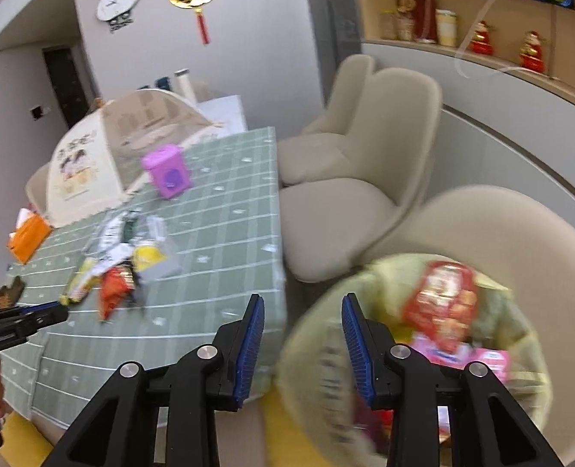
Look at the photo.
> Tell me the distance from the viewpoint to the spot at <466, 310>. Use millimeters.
Around 195 mm.
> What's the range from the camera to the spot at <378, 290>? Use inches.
Around 8.7 in.
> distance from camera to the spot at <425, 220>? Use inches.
Around 10.7 in.
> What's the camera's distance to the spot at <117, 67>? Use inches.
Around 58.5 in.
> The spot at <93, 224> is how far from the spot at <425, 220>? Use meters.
Around 0.686 m.
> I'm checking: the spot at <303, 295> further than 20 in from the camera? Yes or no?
Yes.
